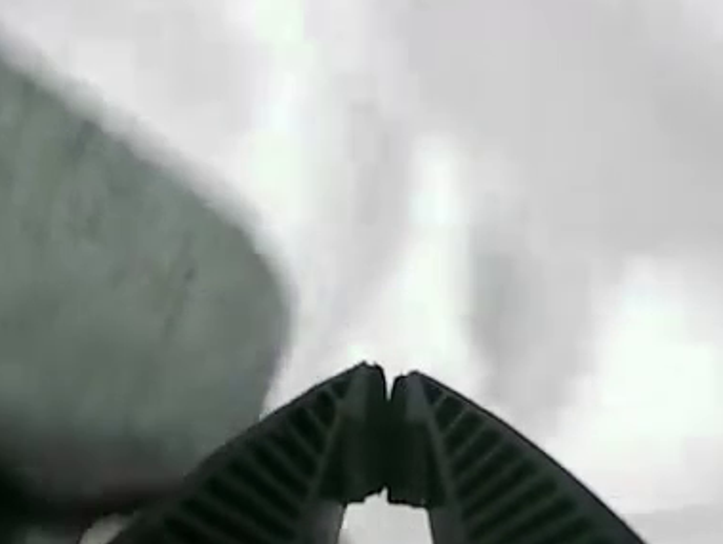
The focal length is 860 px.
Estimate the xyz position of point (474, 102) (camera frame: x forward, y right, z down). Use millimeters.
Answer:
(166, 22, -33)

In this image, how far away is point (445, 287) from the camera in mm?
195

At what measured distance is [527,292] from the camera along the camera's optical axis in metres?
0.192

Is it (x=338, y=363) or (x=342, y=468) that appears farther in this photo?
(x=338, y=363)

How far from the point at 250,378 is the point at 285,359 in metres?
0.012

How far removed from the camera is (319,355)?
8.41 inches

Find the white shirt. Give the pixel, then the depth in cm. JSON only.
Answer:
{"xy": [554, 178], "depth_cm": 17.3}

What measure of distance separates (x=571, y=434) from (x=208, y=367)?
0.093m

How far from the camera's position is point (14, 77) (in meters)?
0.179

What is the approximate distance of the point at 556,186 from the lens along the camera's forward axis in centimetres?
17.4

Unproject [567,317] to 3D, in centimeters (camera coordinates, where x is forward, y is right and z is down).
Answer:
(19.5, 4.7, 1.1)

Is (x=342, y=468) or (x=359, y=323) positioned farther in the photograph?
(x=359, y=323)

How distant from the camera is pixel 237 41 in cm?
16.6

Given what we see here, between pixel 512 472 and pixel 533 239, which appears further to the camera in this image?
pixel 533 239

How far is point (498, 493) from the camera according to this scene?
0.338 feet

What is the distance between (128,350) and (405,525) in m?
0.090

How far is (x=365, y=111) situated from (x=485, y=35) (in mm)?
29

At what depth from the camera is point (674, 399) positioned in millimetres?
204
